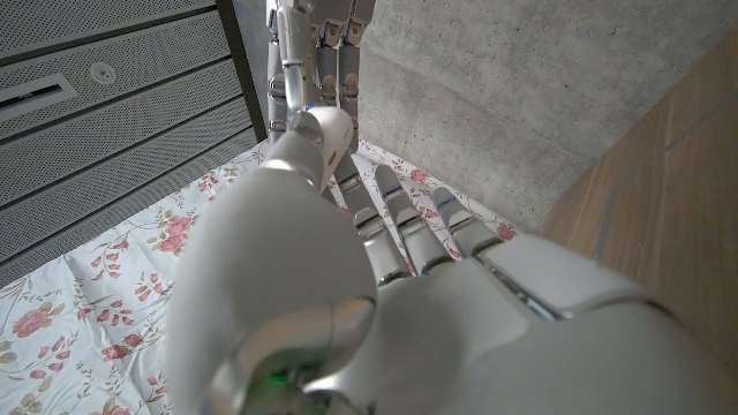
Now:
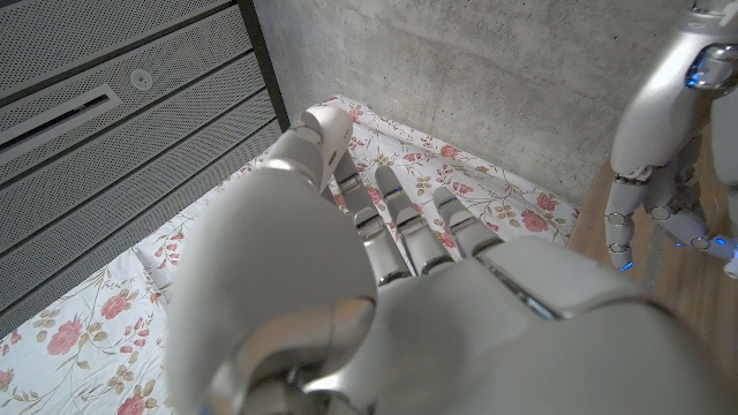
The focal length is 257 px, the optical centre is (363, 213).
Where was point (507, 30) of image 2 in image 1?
[474, 67]
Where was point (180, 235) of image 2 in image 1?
[124, 244]
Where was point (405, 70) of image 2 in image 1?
[380, 94]
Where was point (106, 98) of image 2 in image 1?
[59, 89]
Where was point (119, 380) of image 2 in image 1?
[23, 412]
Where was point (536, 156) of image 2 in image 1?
[499, 186]
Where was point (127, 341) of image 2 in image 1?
[40, 365]
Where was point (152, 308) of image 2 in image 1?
[78, 326]
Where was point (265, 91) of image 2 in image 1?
[241, 99]
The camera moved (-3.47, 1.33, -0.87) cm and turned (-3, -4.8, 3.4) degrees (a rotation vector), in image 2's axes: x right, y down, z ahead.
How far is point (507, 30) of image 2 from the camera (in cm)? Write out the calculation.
Same point in image 1: (474, 67)
Lens distortion: small, but non-square pixels can throw off triangulation
Depth by eye ≈ 66.3 cm
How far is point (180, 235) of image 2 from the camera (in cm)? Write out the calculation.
Same point in image 1: (124, 244)
Lens distortion: small
Corrected for the turn = (124, 244) rotated by (3, 4.8, -3.4) degrees = (164, 241)
Parallax in x = 164 - 180 = -16 px
Pixels from centre = 164 - 363 = -199 px
Depth = (focal length * move right - pixels from centre * move ahead) / parallax = (257 * (-3.47) - (-199) * (-0.87)) / (-16) = (-891.79 - 173.13) / (-16) = -1064.92 / (-16) = 66.6 cm
